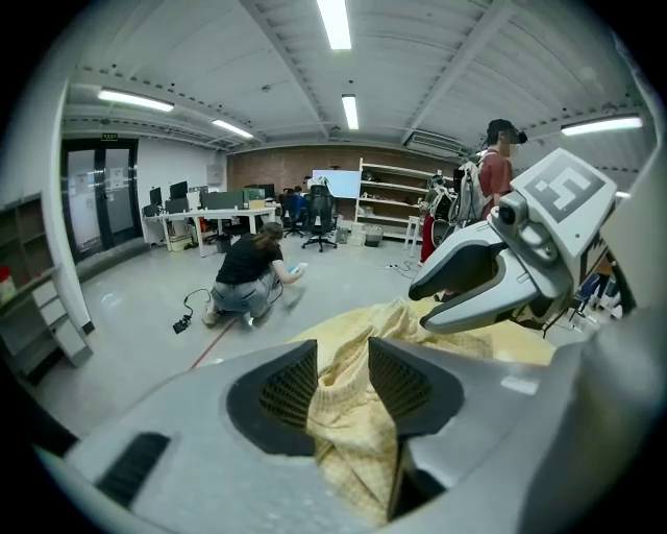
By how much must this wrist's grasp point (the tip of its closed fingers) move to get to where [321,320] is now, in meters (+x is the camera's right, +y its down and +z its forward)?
(-0.168, 0.433, 1.160)

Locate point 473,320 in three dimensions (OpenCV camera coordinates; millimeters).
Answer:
(104, 46, 98)

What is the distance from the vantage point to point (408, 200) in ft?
12.338

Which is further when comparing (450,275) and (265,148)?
(265,148)

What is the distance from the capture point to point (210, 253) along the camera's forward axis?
2335 millimetres

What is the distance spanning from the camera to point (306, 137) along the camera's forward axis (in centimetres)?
381.1

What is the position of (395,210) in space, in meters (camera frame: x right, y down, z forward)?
(1.502, -1.444, 4.079)

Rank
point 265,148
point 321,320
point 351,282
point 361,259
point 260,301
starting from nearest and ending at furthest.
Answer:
point 260,301, point 321,320, point 351,282, point 361,259, point 265,148

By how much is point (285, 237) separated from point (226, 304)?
114.20 inches

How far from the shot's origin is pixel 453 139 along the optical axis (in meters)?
2.717

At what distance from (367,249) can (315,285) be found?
1.711m

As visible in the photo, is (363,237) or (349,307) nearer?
(349,307)

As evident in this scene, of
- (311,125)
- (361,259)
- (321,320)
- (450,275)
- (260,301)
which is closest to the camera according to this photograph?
(450,275)

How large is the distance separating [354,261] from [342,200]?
97.43 inches

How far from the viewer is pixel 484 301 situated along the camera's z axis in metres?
0.093

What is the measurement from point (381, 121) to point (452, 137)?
1.750 meters

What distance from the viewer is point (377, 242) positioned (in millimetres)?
3473

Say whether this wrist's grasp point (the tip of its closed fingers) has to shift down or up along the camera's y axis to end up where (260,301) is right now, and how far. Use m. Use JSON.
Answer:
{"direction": "down", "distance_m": 0.229}

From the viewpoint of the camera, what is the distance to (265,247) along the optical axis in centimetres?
110.1

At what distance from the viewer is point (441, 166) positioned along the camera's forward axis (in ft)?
11.769

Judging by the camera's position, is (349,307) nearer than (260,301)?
No

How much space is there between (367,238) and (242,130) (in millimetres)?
3812

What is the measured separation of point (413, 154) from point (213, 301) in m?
5.193

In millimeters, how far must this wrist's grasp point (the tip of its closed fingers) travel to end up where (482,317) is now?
103

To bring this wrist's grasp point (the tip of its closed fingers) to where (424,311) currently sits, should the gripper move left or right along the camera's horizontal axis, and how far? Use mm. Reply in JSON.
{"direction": "right", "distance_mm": 165}

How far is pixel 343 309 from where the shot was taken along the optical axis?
1.429 m

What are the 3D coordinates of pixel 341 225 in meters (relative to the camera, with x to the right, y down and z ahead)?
(0.020, -1.086, 4.549)
